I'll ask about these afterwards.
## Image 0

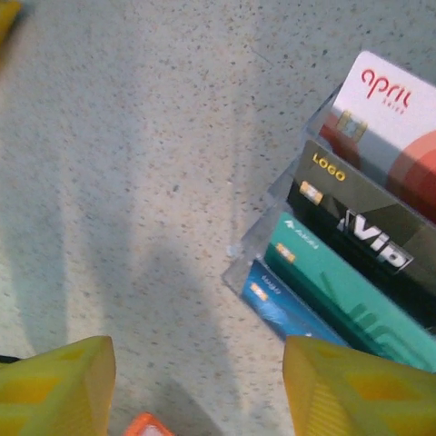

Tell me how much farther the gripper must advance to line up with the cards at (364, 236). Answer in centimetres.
That'd be 5.9 centimeters.
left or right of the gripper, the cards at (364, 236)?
The cards at (364, 236)? right.
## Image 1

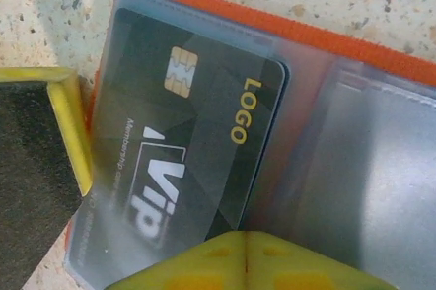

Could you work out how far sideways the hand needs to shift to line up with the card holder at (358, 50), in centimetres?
Roughly 2.3 centimeters to the right for the card holder at (358, 50).
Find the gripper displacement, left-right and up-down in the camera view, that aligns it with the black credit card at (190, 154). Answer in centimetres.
Translate 1.5 centimeters to the left and 1.6 centimeters up.
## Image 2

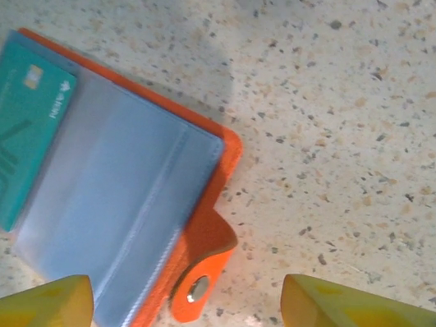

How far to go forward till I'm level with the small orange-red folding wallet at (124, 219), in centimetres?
About 4.5 centimeters, forward only.
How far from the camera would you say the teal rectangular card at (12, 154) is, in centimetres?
16.2 centimeters, roughly.
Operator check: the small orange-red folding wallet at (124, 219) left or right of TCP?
That's left.
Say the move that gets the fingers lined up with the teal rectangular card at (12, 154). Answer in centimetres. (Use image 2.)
Just 8.7 centimeters to the left and 0.9 centimeters up.
